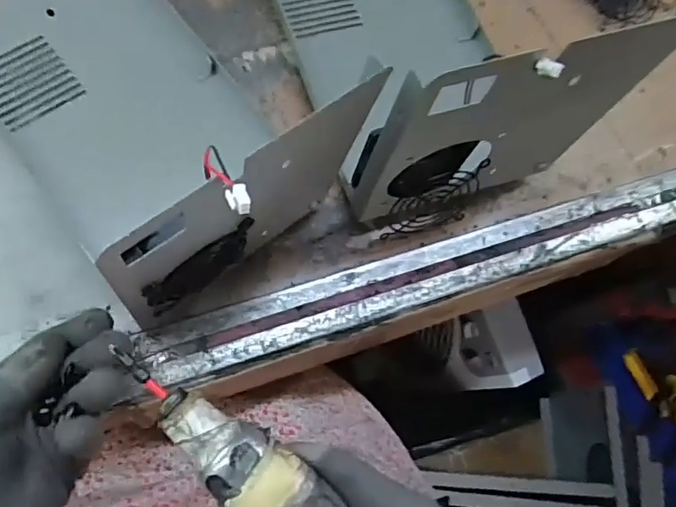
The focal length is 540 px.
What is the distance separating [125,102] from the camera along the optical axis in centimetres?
37.7

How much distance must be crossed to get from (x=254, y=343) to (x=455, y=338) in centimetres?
41.5

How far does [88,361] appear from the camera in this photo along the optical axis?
280 millimetres

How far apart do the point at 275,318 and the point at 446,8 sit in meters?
0.289

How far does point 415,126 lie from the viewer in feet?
0.896

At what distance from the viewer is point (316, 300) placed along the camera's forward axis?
1.213ft

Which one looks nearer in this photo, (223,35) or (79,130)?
(79,130)

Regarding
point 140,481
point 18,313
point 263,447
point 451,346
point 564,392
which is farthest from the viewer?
point 564,392

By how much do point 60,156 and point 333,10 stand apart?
0.820 ft

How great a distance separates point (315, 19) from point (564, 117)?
0.221m

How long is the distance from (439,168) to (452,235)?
0.067 m

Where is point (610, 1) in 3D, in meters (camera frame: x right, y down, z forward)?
(0.234, -0.218, 0.489)

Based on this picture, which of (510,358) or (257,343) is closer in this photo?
(257,343)

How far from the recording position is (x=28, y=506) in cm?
25.4

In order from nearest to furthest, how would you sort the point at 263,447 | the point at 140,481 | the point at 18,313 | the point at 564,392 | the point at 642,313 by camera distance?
the point at 263,447
the point at 18,313
the point at 140,481
the point at 642,313
the point at 564,392

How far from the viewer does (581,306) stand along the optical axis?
709 millimetres

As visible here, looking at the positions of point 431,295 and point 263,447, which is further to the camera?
point 431,295

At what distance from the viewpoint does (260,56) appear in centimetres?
43.2

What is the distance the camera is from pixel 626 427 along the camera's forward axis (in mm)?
696

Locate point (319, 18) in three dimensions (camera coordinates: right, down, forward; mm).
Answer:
(-16, -195, 446)

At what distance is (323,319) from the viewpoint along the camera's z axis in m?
0.367

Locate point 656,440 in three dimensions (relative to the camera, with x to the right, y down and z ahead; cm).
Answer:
(38.0, 22.4, 68.5)

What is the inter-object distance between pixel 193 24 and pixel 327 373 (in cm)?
32.3
